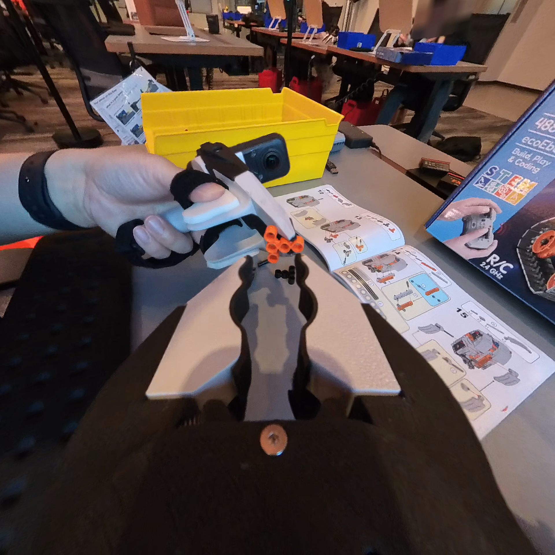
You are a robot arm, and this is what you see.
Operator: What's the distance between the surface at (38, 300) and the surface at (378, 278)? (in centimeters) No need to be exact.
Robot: 34 centimeters
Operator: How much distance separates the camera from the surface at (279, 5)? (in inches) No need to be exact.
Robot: 130 inches
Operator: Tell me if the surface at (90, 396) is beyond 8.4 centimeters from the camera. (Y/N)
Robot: Y
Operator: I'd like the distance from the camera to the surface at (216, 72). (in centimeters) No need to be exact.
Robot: 473 centimeters
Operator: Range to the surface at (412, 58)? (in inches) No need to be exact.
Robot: 62 inches
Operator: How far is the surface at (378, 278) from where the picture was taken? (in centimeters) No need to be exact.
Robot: 27 centimeters
